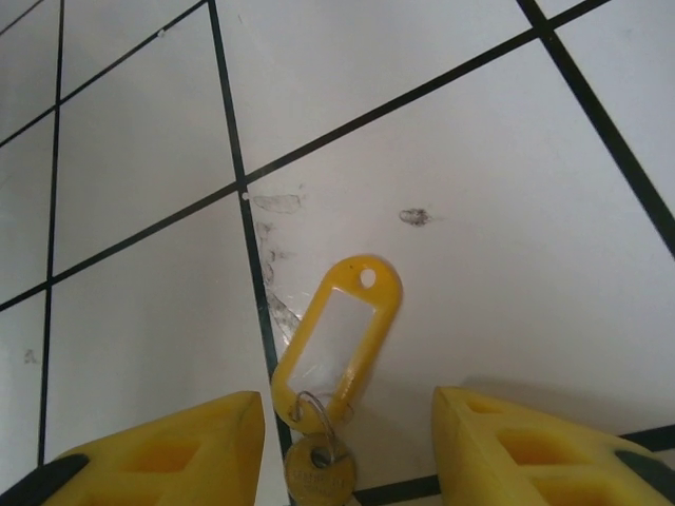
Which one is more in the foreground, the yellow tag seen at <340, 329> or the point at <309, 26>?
The yellow tag seen at <340, 329>.
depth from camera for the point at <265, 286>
126 mm.
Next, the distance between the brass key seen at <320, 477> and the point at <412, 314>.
46 mm.
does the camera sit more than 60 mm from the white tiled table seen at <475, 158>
Yes.
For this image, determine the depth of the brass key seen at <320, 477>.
101 mm.
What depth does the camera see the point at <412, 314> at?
104 mm.
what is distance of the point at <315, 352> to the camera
112 mm.
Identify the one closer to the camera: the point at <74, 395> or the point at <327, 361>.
The point at <327, 361>.
